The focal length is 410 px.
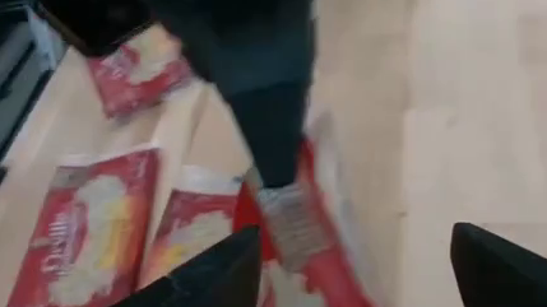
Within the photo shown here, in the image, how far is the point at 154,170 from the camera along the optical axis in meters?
0.372

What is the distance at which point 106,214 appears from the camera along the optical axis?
1.161 feet

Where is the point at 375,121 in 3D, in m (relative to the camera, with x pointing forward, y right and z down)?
(0.323, 0.082, -0.025)

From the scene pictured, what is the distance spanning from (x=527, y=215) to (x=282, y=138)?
7.46 inches

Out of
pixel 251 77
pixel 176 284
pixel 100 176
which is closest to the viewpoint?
pixel 176 284

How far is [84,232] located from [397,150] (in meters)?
0.261

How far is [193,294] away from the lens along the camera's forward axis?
6.7cm

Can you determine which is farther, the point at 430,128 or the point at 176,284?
the point at 430,128

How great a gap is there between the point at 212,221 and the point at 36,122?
0.924 feet

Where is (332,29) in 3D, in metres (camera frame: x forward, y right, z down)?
(0.398, 0.058, -0.119)

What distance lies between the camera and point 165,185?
364 mm

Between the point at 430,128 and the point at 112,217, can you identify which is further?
the point at 112,217

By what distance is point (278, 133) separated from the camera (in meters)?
0.146

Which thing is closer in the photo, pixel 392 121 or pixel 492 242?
pixel 492 242

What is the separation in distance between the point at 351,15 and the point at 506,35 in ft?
0.471

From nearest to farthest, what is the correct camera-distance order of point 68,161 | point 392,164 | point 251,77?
point 251,77, point 392,164, point 68,161

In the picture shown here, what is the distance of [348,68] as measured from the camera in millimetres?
364

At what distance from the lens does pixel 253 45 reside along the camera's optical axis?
14.9cm

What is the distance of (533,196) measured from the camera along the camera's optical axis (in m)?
0.247

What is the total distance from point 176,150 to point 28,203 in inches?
6.14

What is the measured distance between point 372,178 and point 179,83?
0.748 ft

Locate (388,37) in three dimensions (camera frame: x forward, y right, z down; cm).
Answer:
(36.7, 10.4, -10.5)

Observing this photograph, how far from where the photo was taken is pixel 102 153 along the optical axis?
0.412 m
